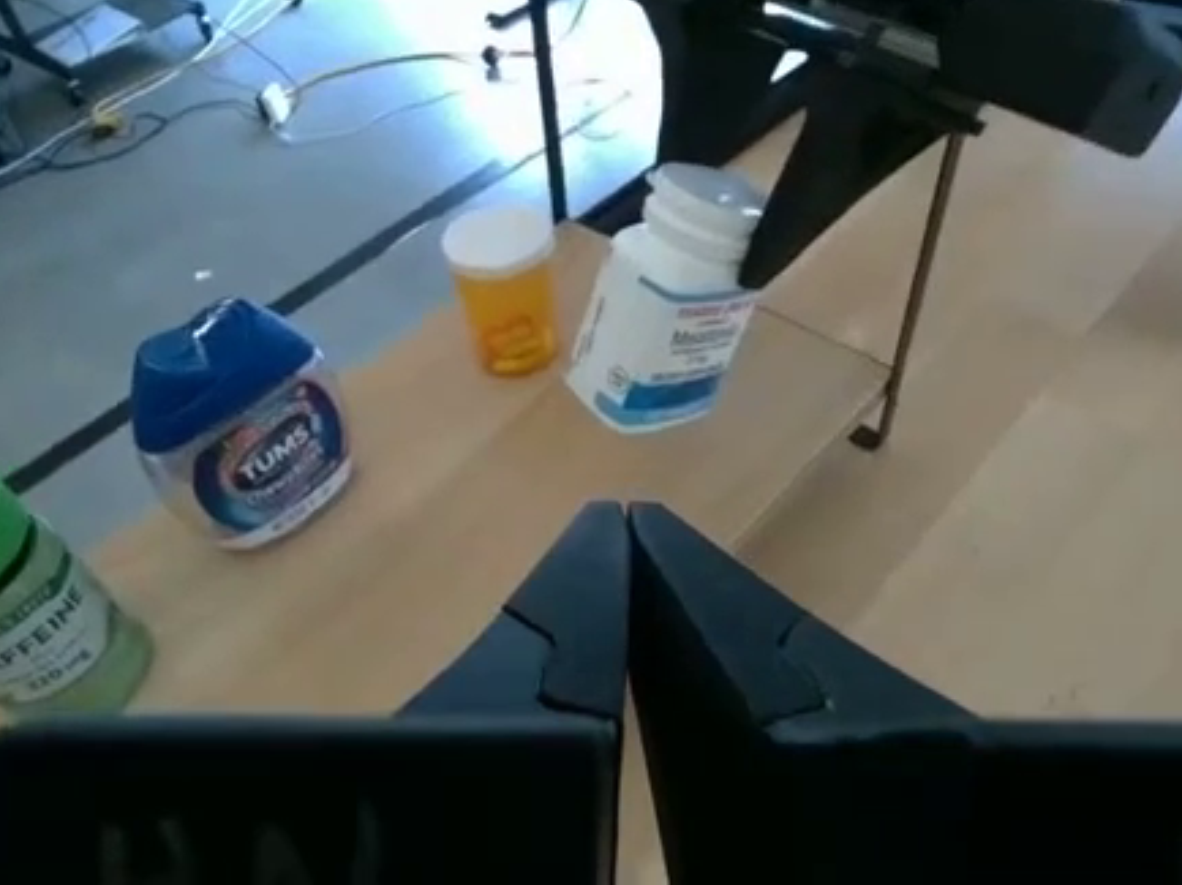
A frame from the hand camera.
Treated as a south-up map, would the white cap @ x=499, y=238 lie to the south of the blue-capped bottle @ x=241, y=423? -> Yes.
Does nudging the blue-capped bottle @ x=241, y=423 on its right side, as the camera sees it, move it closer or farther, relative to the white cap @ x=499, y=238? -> Farther.
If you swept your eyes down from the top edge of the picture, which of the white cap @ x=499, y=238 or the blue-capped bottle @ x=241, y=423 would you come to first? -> The white cap.
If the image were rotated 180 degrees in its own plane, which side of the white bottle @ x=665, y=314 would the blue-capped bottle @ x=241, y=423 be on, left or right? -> Right.
